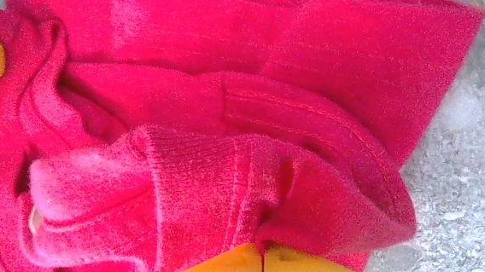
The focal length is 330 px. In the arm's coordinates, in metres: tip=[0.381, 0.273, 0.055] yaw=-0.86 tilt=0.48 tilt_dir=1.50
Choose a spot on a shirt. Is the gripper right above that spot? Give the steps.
Shirt: at (241, 98)
Where the gripper would land: (293, 217)
Offset right in the picture: about -0.017 m
Offset up in the picture: about 0.045 m
Picture right, in the arm's axes = (cos(yaw), sin(yaw)) = (cos(-0.86), sin(-0.86)) = (0.652, -0.758)
Picture up, in the arm's axes = (-sin(yaw), cos(yaw)) = (0.758, 0.652)
Move = offset right * picture right + offset up * picture up = -0.017 * (0.652, -0.758) + 0.045 * (0.758, 0.652) = (0.023, 0.042) m
New position = tip + move = (0.381, 0.273) + (0.023, 0.042) = (0.404, 0.315) m
Distance to move = sqrt(0.023^2 + 0.042^2) = 0.048 m
Lined up (within 0.02 m)? 0.048 >= 0.02, so no
